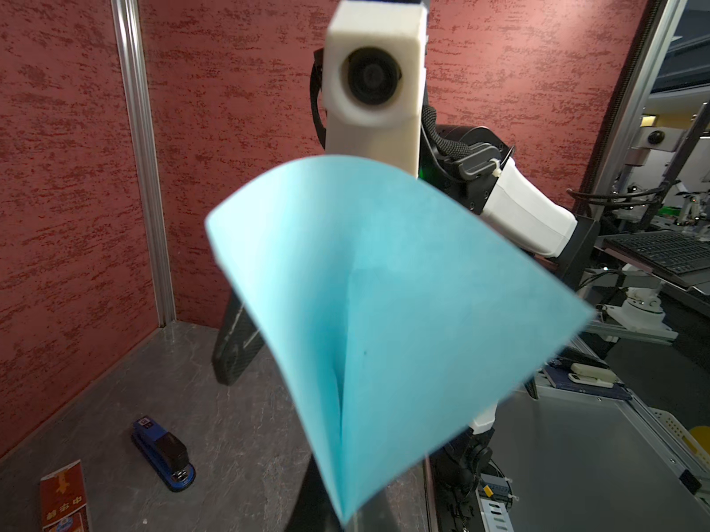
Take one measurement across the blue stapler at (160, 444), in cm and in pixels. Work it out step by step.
Real size: about 15.0 cm
Opposite edges: (140, 418), (190, 485)
Apparent size = sqrt((190 - 140)^2 + (485 - 418)^2) = 84 px
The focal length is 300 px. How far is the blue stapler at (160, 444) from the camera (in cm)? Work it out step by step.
Distance = focal length * real size / apparent size = 300 * 15.0 / 84 = 53.6 cm
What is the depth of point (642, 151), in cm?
57.9
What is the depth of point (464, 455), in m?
0.473
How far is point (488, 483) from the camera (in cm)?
54.1
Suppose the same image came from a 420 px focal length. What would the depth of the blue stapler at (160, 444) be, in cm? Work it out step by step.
Distance = focal length * real size / apparent size = 420 * 15.0 / 84 = 75.0 cm
